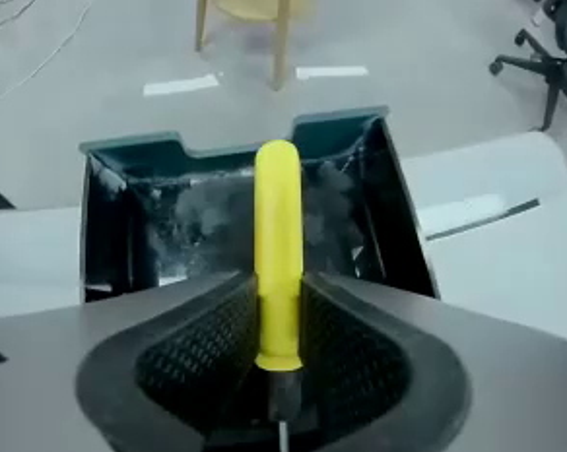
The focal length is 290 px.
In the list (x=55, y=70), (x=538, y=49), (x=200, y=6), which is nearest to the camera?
(x=200, y=6)

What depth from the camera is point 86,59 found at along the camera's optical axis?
97.5 cm

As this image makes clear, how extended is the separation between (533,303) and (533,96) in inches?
61.71

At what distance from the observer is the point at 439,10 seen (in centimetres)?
115.9

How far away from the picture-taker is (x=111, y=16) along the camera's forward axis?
1008mm

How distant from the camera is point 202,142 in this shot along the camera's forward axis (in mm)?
985

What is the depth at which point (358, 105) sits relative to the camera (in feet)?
3.44

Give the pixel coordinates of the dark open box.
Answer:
[117,208]

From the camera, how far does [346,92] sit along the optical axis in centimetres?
105.0

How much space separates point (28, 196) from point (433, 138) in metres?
1.57

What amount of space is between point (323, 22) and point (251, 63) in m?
0.41

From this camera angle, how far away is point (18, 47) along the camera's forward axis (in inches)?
37.36

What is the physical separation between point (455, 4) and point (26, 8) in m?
2.44

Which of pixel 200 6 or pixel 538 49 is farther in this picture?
pixel 538 49

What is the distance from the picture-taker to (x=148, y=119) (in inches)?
38.34

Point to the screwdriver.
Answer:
[274,247]

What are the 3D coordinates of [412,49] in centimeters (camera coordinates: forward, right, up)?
(110.6, 60.9, 77.1)

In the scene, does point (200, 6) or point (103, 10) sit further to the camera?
point (103, 10)

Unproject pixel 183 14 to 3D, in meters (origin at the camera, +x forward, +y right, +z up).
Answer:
(1.037, -0.465, 0.917)
